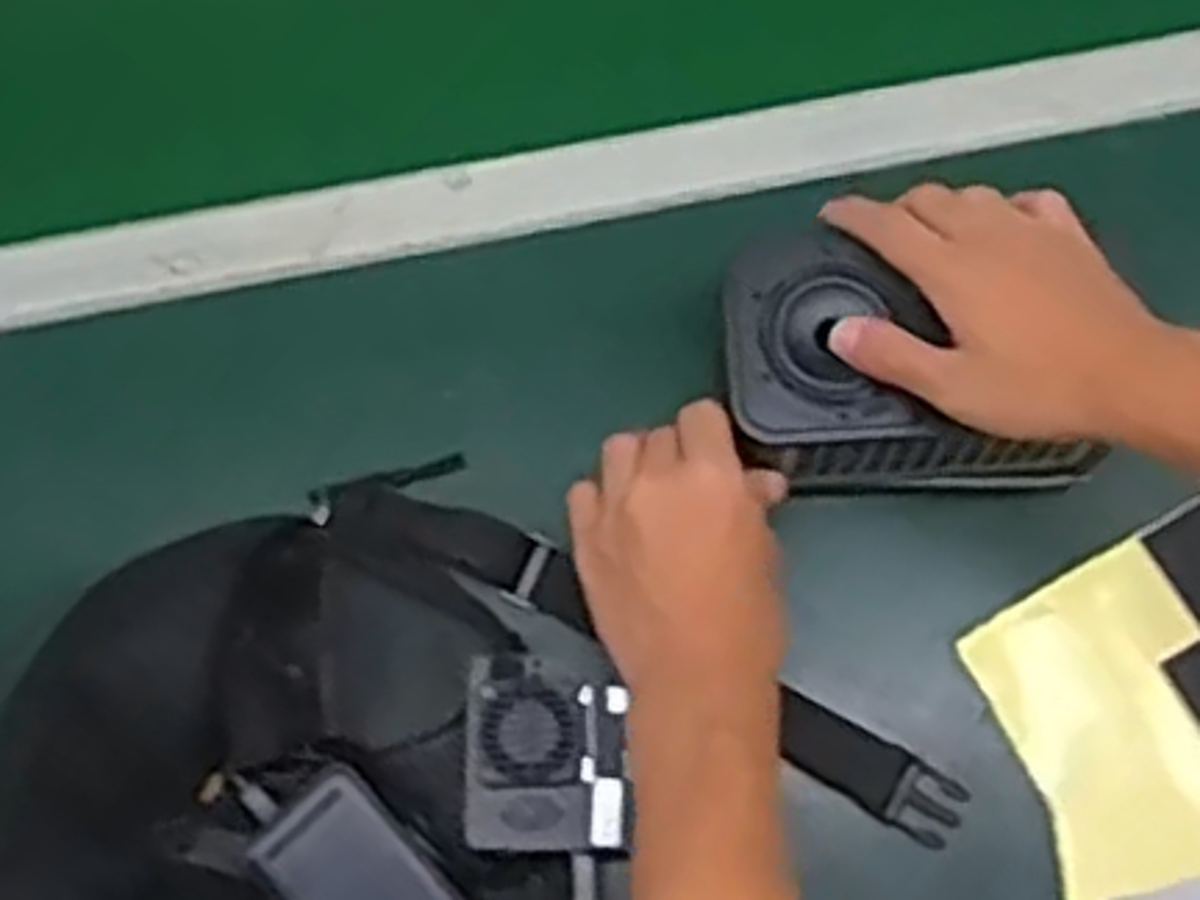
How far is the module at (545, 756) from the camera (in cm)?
66.5
